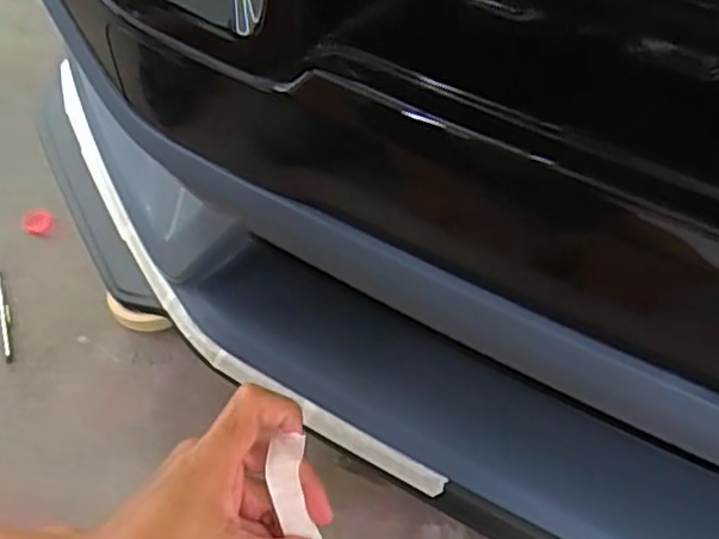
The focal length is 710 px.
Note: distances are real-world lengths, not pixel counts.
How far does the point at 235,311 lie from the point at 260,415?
0.187 meters

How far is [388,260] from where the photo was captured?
33.1 centimetres

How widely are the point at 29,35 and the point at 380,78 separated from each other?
3.648 ft

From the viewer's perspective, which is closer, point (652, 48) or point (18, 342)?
point (652, 48)

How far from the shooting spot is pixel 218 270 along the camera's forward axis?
0.539m

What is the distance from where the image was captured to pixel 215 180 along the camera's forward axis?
37.8 centimetres

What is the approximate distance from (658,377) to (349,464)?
1.405 ft

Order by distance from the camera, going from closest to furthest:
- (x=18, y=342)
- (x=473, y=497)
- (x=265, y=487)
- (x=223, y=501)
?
(x=223, y=501) → (x=265, y=487) → (x=473, y=497) → (x=18, y=342)

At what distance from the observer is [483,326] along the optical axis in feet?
1.071

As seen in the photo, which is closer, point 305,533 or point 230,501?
point 230,501

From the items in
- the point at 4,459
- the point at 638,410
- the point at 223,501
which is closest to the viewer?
the point at 638,410

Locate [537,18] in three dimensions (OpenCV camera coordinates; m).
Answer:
(0.071, -0.100, 0.283)

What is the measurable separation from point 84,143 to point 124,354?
0.228 metres

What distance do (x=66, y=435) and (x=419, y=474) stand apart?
430 mm

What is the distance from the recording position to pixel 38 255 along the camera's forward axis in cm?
88.6

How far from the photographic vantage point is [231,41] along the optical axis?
11.90 inches

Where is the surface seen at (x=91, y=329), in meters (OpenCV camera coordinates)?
(-0.294, 0.067, 0.797)

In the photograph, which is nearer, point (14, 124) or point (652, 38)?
point (652, 38)

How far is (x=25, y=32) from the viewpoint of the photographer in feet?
3.950

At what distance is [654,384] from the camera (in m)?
0.288

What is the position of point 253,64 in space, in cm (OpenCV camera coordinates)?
(-4.3, -8.4, 30.0)

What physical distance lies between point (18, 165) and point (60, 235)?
0.143 meters

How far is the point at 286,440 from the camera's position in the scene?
0.363 m
